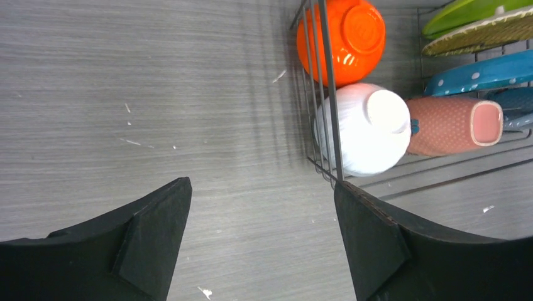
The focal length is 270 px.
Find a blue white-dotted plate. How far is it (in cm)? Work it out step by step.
Location: (506, 70)
Edge pixels: (476, 62), (482, 89)
Apparent span = √((482 - 476)² + (89 - 62)²) = 28 px
Actual span ≈ 3.1 cm
Distance = focal length × actual span / apparent span = 270 × 3.1 / 28 = 29.9 cm
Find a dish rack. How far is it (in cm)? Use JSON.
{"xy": [406, 19], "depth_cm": 40.9}
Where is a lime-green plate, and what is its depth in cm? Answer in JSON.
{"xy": [463, 12], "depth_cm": 32.3}
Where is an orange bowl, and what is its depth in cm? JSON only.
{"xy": [356, 21], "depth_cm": 29.0}
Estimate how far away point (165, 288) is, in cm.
11.4
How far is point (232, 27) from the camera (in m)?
0.334
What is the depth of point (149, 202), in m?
0.104
